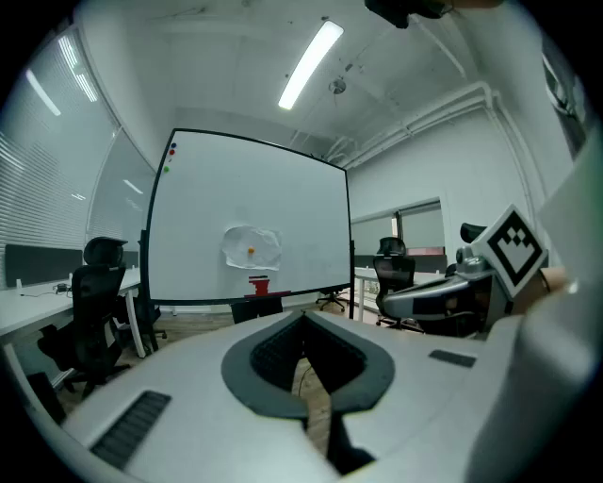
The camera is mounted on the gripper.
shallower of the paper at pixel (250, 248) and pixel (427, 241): paper at pixel (250, 248)
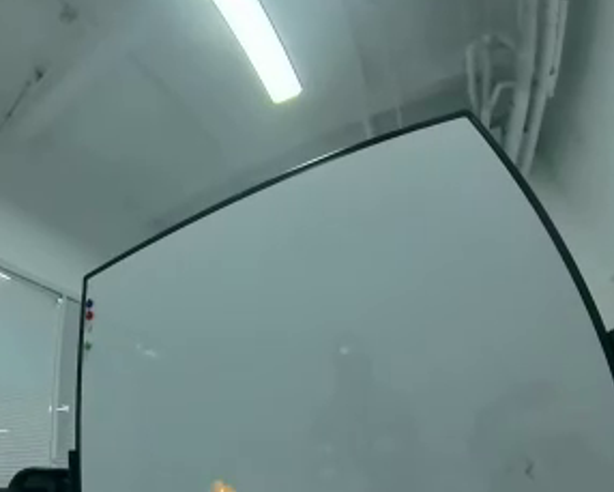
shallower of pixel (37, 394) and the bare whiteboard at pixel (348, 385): bare whiteboard at pixel (348, 385)
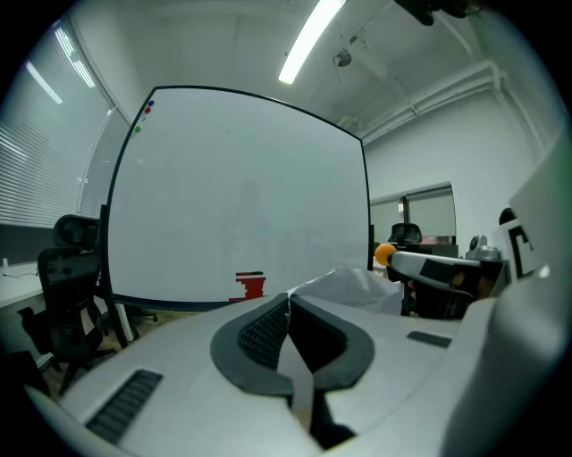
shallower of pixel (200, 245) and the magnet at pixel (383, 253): magnet at pixel (383, 253)
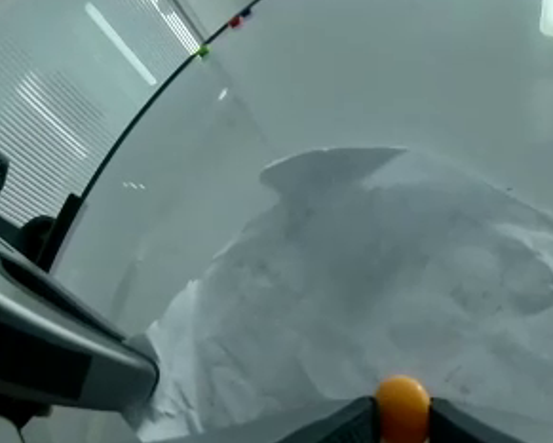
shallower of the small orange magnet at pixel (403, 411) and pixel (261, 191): small orange magnet at pixel (403, 411)
